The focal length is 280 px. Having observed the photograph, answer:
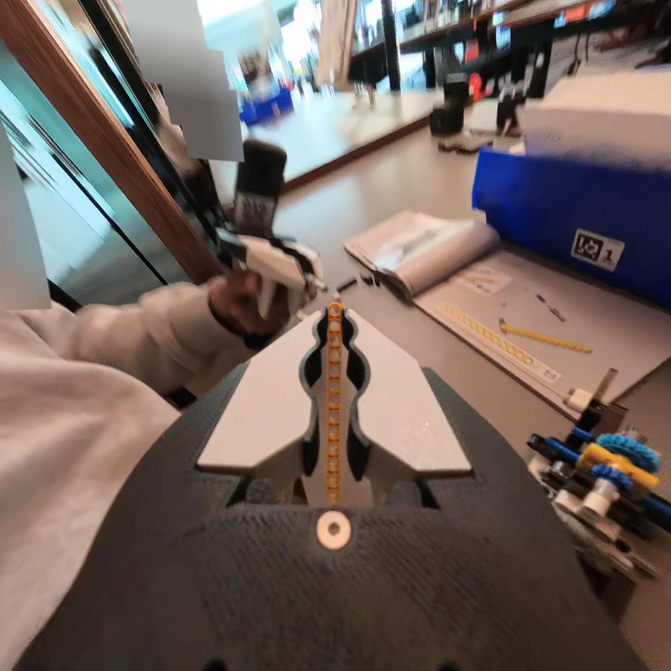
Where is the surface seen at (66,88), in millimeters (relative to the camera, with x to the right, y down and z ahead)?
(-1188, -1091, 1242)

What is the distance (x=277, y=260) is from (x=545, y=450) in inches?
8.48

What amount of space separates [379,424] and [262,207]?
0.284m

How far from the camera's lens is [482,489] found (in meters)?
0.060

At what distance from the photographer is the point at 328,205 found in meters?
0.595

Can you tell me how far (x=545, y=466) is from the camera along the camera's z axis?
0.178 meters

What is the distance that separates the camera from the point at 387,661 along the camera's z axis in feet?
0.122

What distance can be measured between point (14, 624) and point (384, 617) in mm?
188

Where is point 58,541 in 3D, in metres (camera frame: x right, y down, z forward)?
(-0.144, 0.107, 0.147)

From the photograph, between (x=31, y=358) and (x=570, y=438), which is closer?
(x=570, y=438)

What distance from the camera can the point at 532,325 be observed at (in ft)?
0.834

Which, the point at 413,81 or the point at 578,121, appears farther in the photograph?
the point at 413,81

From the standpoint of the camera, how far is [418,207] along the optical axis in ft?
1.551

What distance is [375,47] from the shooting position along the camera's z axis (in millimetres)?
3538

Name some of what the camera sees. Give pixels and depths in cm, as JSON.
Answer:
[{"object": "model", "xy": [599, 479], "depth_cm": 13.0}, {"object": "long yellow holed beam", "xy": [334, 399], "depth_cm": 14.2}]

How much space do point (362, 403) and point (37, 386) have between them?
0.242 m

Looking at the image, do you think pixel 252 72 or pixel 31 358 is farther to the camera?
pixel 252 72

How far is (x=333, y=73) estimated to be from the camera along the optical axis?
40.19 inches
